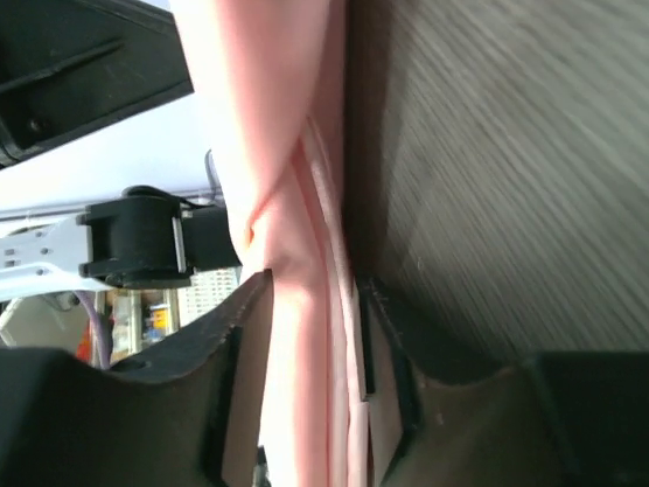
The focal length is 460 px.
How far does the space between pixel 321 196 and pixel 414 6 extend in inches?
2.37

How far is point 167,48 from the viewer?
15.6cm

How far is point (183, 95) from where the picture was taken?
0.535 feet

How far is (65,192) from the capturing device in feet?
2.419

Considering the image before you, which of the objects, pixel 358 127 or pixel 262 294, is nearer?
pixel 262 294

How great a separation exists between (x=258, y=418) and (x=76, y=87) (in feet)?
0.424

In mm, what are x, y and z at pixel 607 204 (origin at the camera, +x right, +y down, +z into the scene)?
(41, -6, 65)

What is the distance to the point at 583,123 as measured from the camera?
6.7 centimetres

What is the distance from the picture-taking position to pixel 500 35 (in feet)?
0.267

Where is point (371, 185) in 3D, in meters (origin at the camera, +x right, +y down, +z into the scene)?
(0.016, -0.020, 0.156)

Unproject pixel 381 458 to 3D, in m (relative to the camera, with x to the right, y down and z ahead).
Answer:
(0.013, 0.048, 0.103)

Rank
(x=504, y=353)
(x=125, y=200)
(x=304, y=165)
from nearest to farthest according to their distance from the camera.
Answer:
(x=504, y=353) → (x=304, y=165) → (x=125, y=200)

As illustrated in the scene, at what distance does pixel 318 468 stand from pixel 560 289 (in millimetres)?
136

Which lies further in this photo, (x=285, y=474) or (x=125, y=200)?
(x=125, y=200)

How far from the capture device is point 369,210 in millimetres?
162

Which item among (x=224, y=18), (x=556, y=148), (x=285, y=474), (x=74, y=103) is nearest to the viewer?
(x=556, y=148)

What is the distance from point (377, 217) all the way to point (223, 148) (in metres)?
0.056

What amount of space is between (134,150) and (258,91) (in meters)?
0.659

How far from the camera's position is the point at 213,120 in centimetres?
13.4

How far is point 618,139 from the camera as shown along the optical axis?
6.2cm

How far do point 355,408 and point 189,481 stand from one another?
0.107 metres

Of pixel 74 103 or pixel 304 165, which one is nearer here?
pixel 304 165

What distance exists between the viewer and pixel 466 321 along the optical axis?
108 millimetres
